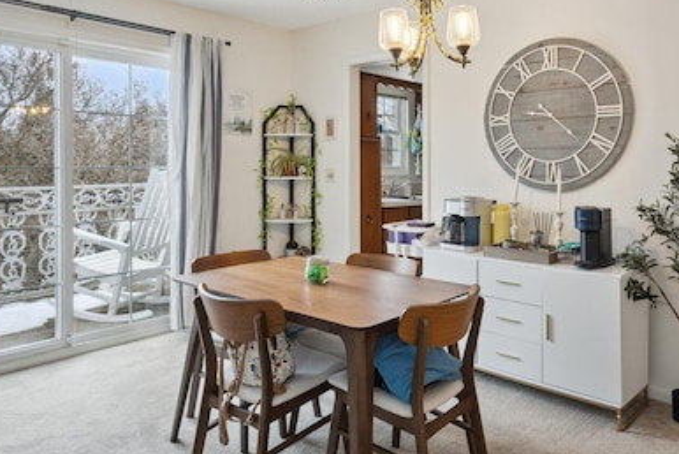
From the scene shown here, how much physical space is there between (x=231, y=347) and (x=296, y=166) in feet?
9.54

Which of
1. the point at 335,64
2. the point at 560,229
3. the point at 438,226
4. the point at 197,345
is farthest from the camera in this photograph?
the point at 335,64

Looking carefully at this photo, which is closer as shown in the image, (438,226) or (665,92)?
(665,92)

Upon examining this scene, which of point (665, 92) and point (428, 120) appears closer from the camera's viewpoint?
point (665, 92)

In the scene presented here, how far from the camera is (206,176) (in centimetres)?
450

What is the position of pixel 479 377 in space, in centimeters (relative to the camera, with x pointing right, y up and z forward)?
(88, -93, 342)

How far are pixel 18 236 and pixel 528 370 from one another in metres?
3.31

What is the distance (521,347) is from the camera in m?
3.02

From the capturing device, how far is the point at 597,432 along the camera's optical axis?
8.74ft

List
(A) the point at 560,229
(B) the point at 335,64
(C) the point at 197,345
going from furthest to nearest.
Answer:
(B) the point at 335,64 > (A) the point at 560,229 > (C) the point at 197,345

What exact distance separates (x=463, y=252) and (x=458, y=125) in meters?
1.00

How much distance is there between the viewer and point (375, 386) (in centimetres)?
216

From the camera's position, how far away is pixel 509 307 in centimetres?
307

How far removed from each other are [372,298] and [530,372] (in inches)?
51.2

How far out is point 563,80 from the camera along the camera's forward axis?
3230mm

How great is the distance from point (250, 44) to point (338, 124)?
103 centimetres

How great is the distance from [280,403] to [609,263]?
1936 millimetres

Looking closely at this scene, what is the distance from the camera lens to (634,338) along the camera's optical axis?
9.12 feet

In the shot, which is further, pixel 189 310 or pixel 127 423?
pixel 189 310

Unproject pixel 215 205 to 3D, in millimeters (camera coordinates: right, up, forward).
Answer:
(-970, 186, 4546)

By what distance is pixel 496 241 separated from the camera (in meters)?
3.41

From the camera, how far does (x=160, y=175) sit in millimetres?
4514

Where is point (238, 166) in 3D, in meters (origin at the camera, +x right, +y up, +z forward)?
(-0.84, 0.53, 4.82)
